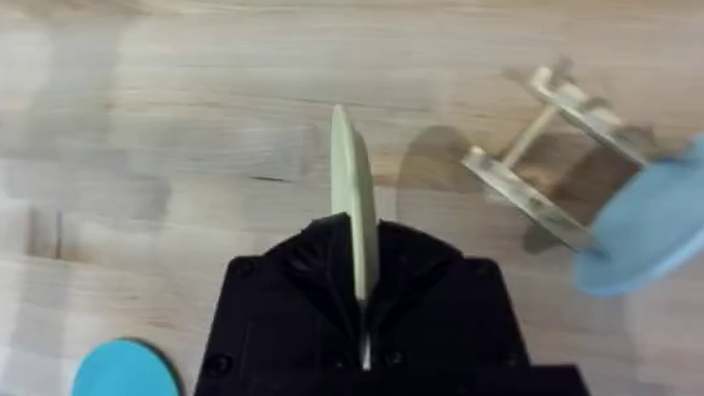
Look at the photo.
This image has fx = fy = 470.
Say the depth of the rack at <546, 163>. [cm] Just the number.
32.3

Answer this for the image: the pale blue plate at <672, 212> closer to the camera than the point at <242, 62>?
Yes

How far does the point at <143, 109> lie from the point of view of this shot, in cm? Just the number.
42.3

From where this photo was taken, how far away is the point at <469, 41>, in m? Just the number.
0.341

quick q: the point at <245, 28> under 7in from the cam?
No

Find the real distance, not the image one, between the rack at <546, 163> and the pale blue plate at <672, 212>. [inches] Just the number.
4.1

